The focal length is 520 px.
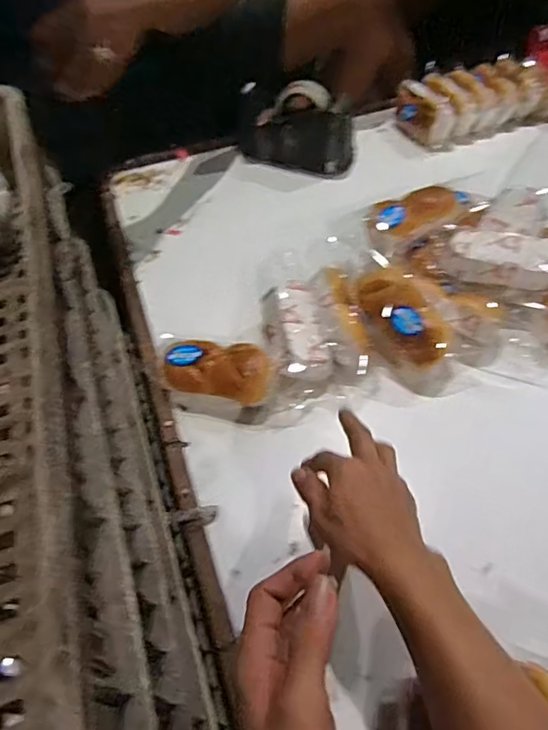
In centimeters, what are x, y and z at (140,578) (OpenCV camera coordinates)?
(-9.4, 15.3, 38.2)

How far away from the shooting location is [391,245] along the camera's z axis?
2.168 feet

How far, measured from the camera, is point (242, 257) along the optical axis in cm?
75.7

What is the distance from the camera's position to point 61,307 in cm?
43.2

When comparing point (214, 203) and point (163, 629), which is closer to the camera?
point (163, 629)

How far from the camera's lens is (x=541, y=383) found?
0.588 meters

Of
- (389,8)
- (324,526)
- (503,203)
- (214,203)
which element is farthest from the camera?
(389,8)

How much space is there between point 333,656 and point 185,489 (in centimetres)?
21.6

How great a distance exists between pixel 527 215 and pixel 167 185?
0.593m

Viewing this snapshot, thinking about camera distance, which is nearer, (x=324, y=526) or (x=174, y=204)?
(x=324, y=526)

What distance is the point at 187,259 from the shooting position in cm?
79.0

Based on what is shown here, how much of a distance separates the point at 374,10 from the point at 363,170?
0.344m

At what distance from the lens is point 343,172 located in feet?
2.966

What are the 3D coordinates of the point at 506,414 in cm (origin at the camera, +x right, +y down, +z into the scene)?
(26.9, 5.7, 58.4)

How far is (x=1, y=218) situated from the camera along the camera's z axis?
0.478 meters

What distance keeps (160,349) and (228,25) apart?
0.647 meters

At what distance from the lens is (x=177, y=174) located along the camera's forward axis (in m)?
0.950

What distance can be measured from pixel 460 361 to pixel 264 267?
0.295 metres

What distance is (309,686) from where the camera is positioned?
23.2 cm

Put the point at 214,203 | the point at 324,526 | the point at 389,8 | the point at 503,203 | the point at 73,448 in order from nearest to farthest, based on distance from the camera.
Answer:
the point at 73,448, the point at 324,526, the point at 503,203, the point at 214,203, the point at 389,8

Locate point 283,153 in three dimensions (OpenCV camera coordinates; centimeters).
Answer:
(2.1, -36.4, 91.1)

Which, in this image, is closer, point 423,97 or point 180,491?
point 180,491

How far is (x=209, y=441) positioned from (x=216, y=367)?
0.275ft
